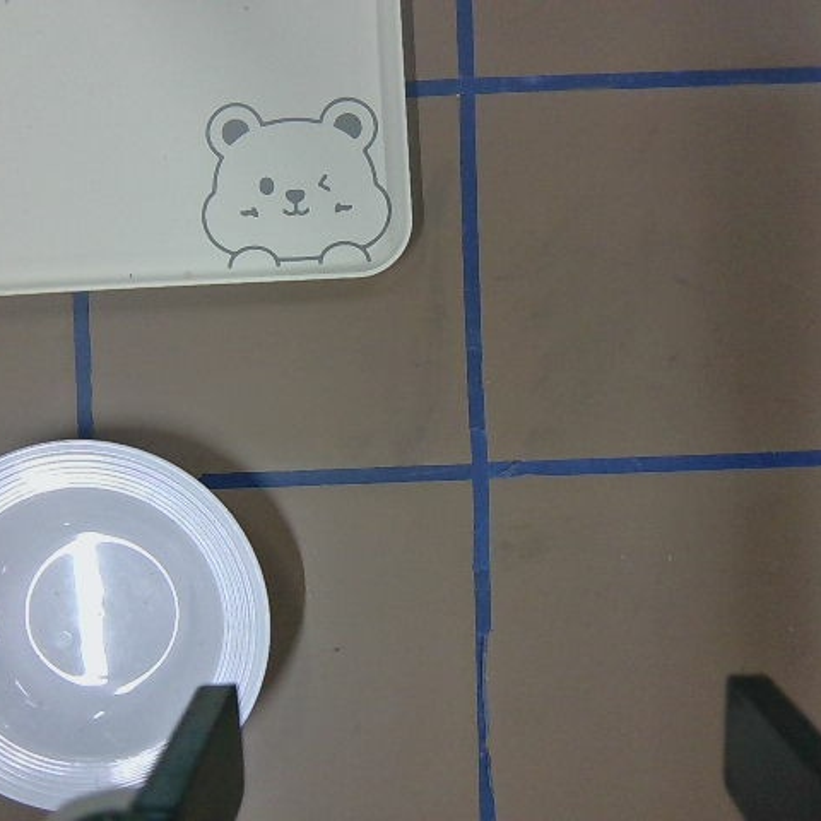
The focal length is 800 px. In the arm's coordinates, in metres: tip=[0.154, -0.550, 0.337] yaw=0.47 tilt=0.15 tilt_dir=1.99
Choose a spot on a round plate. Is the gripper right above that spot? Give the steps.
Round plate: at (82, 585)
Spot straight below the gripper: (437, 521)
Offset right in the picture ≈ -0.220 m
Offset up in the picture ≈ -0.034 m
Picture right, in the arm's axes = (cos(yaw), sin(yaw)) = (cos(0.47), sin(0.47)) = (0.892, 0.453)
Picture up, in the arm's axes = (-sin(yaw), cos(yaw)) = (-0.453, 0.892)
Move = offset right · picture right + offset up · picture up = -0.220 · (0.892, 0.453) + (-0.034) · (-0.453, 0.892) = (-0.181, -0.130) m
Goal = tip + move = (0.154, -0.550) + (-0.181, -0.130) = (-0.027, -0.680) m
Distance to move = √((-0.181)² + (-0.130)²) = 0.223 m
Lined up (within 0.02 m)? 0.223 ≥ 0.02, so no
